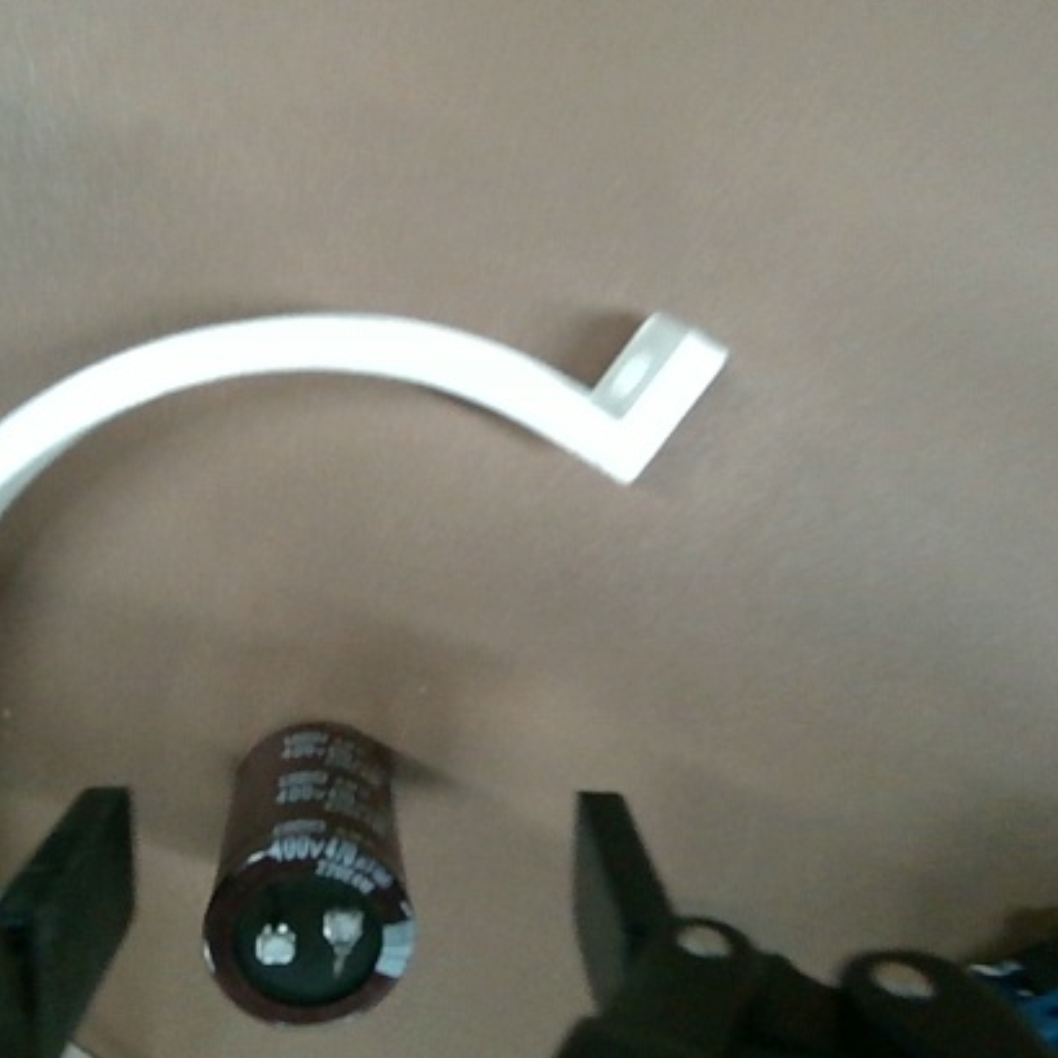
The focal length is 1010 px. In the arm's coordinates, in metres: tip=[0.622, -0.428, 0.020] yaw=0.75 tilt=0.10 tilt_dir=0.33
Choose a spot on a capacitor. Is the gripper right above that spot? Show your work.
Capacitor: at (314, 873)
Going straight down, the gripper lands at: (351, 868)
Offset right in the picture ≈ -0.006 m
Offset up in the picture ≈ 0.013 m
Picture right, in the arm's axes = (cos(yaw), sin(yaw)) = (cos(0.75), sin(0.75)) = (0.732, 0.682)
Picture up, in the arm's axes = (-sin(yaw), cos(yaw)) = (-0.682, 0.732)
Move = offset right × picture right + offset up × picture up = -0.006 × (0.732, 0.682) + 0.013 × (-0.682, 0.732) = (-0.013, 0.005) m
New position = tip + move = (0.622, -0.428) + (-0.013, 0.005) = (0.609, -0.423) m
Distance to move = √((-0.013)² + 0.005²) = 0.014 m
Lined up (within 0.02 m)? 0.014 < 0.02, so yes
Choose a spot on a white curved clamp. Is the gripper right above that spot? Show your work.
White curved clamp: at (65, 417)
Going straight down, the gripper lands at: (351, 868)
Offset right in the picture ≈ -0.039 m
Offset up in the picture ≈ 0.075 m
Picture right, in the arm's axes = (cos(yaw), sin(yaw)) = (cos(0.75), sin(0.75)) = (0.732, 0.682)
Picture up, in the arm's axes = (-sin(yaw), cos(yaw)) = (-0.682, 0.732)
Move = offset right × picture right + offset up × picture up = -0.039 × (0.732, 0.682) + 0.075 × (-0.682, 0.732) = (-0.080, 0.028) m
New position = tip + move = (0.622, -0.428) + (-0.080, 0.028) = (0.542, -0.400) m
Distance to move = √((-0.080)² + 0.028²) = 0.085 m
Lined up (within 0.02 m)? 0.085 ≥ 0.02, so no
